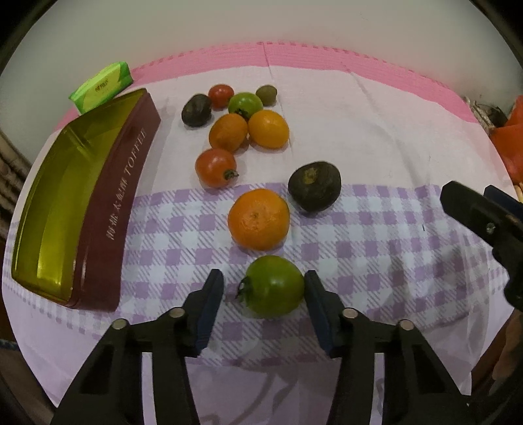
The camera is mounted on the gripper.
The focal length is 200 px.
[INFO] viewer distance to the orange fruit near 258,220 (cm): 11.6
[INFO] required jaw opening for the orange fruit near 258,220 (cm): 3.8
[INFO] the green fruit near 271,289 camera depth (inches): 3.9
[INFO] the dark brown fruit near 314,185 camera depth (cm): 13.3
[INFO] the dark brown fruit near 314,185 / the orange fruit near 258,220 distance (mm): 48
